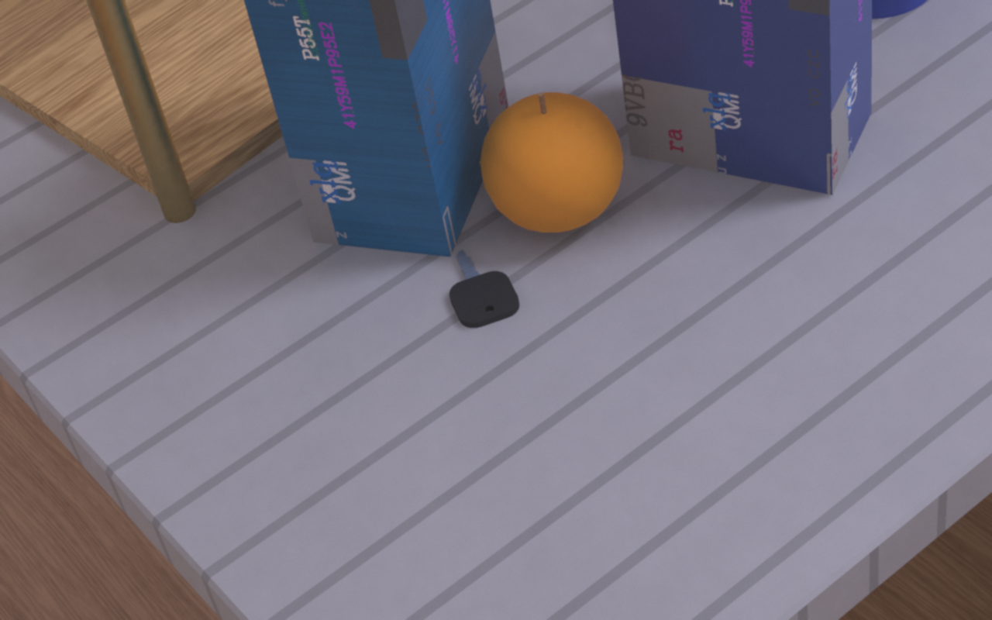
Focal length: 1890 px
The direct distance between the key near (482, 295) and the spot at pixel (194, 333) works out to 0.129 m.
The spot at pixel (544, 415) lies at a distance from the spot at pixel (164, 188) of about 0.223 m.
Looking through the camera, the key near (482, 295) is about 0.825 m away.
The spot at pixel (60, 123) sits 0.941 m from the camera.
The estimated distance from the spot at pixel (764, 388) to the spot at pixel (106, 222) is 0.329 m.
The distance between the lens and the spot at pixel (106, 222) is 0.899 m.
